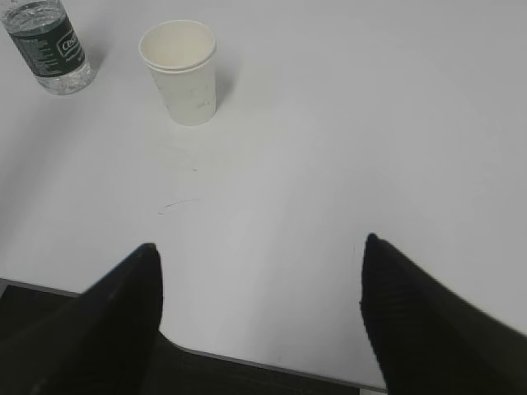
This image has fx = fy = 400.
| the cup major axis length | 0.103 m. |
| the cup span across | 0.062 m. |
